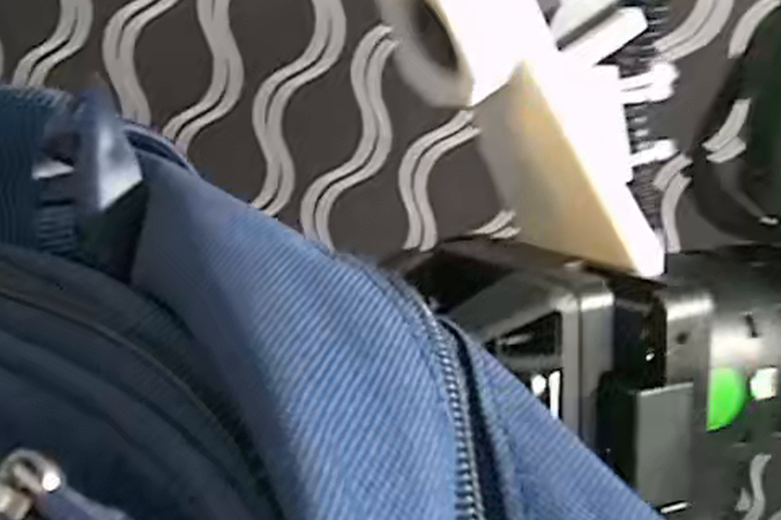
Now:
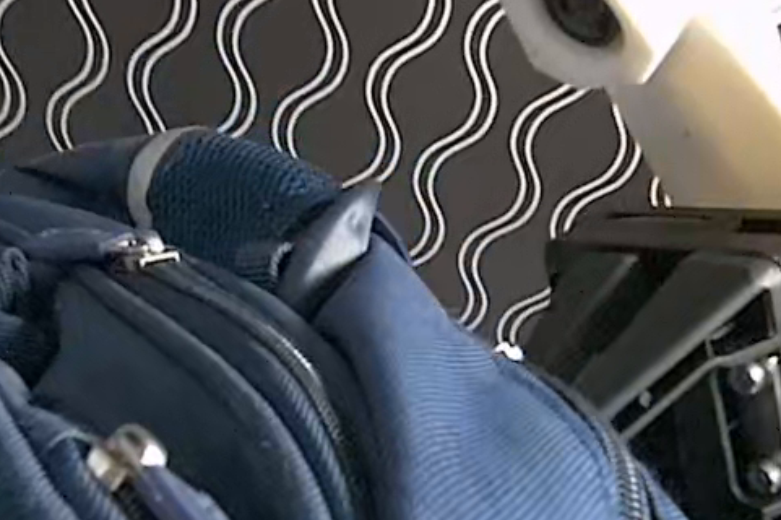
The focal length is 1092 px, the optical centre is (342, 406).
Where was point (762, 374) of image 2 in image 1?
moved
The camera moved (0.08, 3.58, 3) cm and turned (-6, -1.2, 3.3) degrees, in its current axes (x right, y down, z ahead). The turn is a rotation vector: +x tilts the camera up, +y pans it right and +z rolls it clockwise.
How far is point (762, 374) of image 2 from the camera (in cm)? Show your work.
In image 1: it moved, so can't triangulate
Depth: about 22.8 cm
